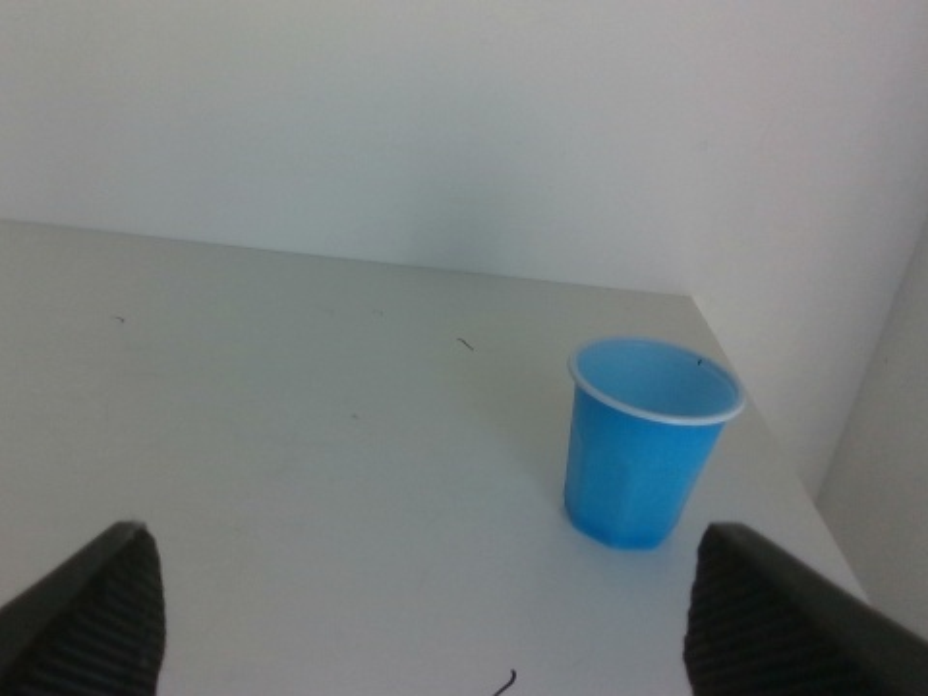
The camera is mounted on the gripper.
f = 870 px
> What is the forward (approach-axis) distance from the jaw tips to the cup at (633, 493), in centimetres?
22.1 cm
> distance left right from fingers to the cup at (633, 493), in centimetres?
9.5 cm right
